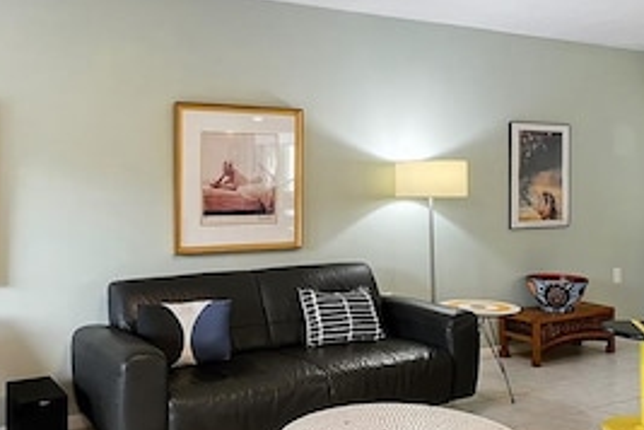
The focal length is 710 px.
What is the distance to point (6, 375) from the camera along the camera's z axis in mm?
3615

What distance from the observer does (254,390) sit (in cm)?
332

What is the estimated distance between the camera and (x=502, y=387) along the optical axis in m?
4.72

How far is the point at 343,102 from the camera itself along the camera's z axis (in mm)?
4753

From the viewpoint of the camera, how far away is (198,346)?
3648mm

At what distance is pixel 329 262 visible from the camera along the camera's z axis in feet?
15.5

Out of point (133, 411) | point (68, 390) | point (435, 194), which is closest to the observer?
point (133, 411)

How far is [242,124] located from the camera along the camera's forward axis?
4.30 metres

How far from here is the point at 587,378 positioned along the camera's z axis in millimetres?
4987

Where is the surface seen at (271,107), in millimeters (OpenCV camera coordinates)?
(-333, -682, 4414)

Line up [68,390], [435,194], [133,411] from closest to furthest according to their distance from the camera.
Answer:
[133,411] → [68,390] → [435,194]

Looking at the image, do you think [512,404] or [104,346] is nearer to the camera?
[104,346]

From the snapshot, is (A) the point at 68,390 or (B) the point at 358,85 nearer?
(A) the point at 68,390

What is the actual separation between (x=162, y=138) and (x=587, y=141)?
148 inches

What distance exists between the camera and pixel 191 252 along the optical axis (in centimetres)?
417

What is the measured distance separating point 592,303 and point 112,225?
13.4ft

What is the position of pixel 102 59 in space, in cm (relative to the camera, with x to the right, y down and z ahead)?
(-124, -87, 384)

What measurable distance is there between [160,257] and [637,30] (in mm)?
4026

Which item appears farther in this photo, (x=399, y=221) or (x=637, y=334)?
(x=399, y=221)

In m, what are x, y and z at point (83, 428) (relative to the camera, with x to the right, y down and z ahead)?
(-1.31, 1.16, 3.83)

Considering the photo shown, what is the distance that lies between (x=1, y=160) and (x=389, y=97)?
262cm

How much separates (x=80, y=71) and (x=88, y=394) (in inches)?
67.4

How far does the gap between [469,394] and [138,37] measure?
275 cm
